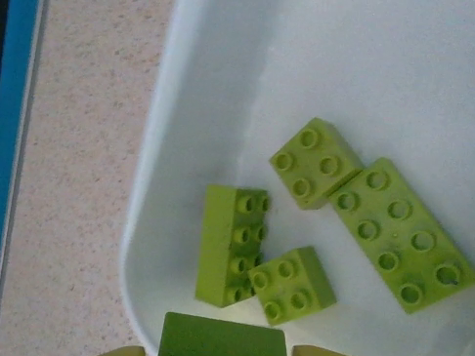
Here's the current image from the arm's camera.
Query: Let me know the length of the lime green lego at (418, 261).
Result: Lengthwise, the lime green lego at (418, 261) comes in at around 61 mm.
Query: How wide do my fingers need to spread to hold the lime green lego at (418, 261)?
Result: The estimated width of the lime green lego at (418, 261) is 31 mm.
